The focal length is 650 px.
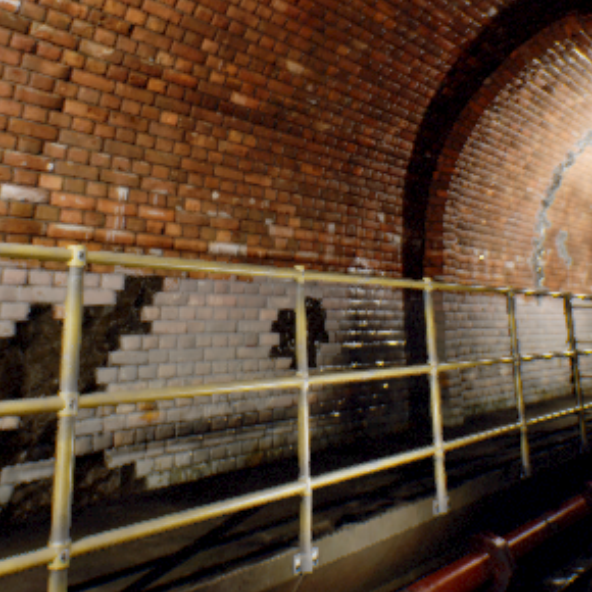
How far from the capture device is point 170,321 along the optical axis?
4409 millimetres

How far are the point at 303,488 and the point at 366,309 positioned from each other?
3.11m

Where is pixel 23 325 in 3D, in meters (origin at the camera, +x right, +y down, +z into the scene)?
(-1.51, 0.14, 3.63)

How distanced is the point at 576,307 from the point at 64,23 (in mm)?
8569

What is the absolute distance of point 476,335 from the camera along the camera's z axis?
7.85 metres

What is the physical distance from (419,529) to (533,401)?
541 cm

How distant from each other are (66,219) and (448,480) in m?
2.91

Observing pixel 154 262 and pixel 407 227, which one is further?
pixel 407 227

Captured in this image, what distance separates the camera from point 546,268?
9.58 m

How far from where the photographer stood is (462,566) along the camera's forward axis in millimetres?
4468

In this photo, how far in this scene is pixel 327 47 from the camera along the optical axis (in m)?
4.94

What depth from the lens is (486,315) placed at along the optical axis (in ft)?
26.5

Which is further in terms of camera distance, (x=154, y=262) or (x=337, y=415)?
(x=337, y=415)

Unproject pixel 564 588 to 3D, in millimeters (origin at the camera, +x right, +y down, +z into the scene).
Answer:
(1906, 2018, 5325)

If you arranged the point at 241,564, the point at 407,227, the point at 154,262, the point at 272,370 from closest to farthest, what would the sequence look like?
the point at 154,262 < the point at 241,564 < the point at 272,370 < the point at 407,227

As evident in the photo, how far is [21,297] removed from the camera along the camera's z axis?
3.61 meters

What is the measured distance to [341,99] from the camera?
5.40 metres

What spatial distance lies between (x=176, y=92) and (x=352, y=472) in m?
2.57

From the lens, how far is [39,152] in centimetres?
362

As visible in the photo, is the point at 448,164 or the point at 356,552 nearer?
the point at 356,552

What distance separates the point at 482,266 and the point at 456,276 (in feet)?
2.25

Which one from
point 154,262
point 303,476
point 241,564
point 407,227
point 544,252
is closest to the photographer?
point 154,262

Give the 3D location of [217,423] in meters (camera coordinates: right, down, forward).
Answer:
(-0.55, 0.83, 4.75)
